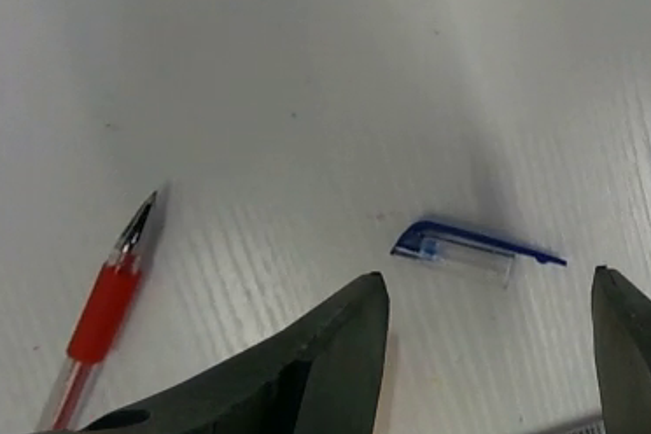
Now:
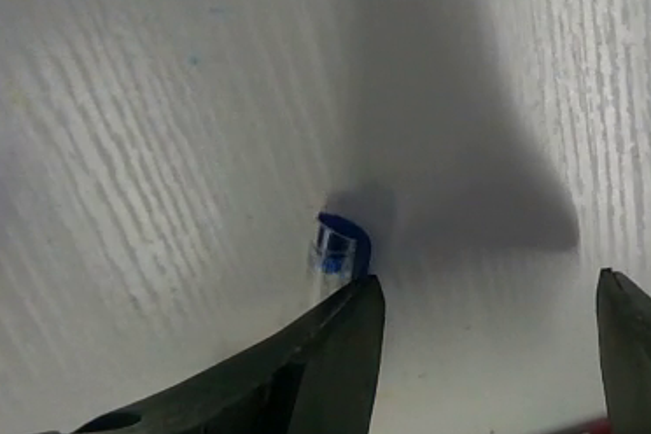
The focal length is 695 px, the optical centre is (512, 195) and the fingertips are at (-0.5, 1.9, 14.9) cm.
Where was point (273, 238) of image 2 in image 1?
[345, 243]
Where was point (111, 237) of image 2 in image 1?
[236, 243]
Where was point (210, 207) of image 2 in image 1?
[302, 220]
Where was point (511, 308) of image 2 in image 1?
[528, 301]
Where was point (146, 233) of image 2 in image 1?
[259, 241]
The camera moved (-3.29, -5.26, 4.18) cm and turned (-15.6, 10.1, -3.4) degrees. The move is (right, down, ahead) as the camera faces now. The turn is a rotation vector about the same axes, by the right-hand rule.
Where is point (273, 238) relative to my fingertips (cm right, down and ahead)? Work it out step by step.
Same point in image 1: (345, 243)
Lens distortion: small
Without the rotation = (345, 243) rotated by (15.6, -10.1, 3.4) degrees = (205, 33)
Disparity in y = 33 - 238 = -205 px
Pixels from centre = 33 - 195 = -162 px
Depth = (focal length · move down - pixels from centre · move ahead) / disparity = (695 · (-5.26) - (-162) · 4.18) / (-205) = (-3655.7 - (-677.16)) / (-205) = -2978.54 / (-205) = 14.5 cm
Right of the camera = (x - centre x) · depth / focal length = (273 - 512) · 14.5 / 695 = -5.0 cm
Down from the camera = (y - centre y) · depth / focal length = (238 - 195) · 14.5 / 695 = 0.9 cm
Offset = (right, down, depth) - fingertips = (-5.0, 0.9, 14.5) - (-0.5, 1.9, 14.9) = (-4.5, -1.0, -0.4) cm
Would closing now pinch that exact spot? maybe
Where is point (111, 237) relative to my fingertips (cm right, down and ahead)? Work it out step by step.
Same point in image 1: (236, 243)
Lens distortion: small
Without the rotation = (236, 243) rotated by (15.6, -10.1, 3.4) degrees = (76, 24)
Disparity in y = 24 - 237 = -213 px
Pixels from centre = 24 - 195 = -171 px
Depth = (focal length · move down - pixels from centre · move ahead) / disparity = (695 · (-5.26) - (-171) · 4.18) / (-213) = (-3655.7 - (-714.78)) / (-213) = -2940.92 / (-213) = 13.8 cm
Right of the camera = (x - centre x) · depth / focal length = (111 - 512) · 13.8 / 695 = -8.0 cm
Down from the camera = (y - centre y) · depth / focal length = (237 - 195) · 13.8 / 695 = 0.8 cm
Offset = (right, down, depth) - fingertips = (-8.0, 0.8, 13.8) - (-0.5, 1.9, 14.9) = (-7.5, -1.1, -1.1) cm
Would closing now pinch that exact spot? no
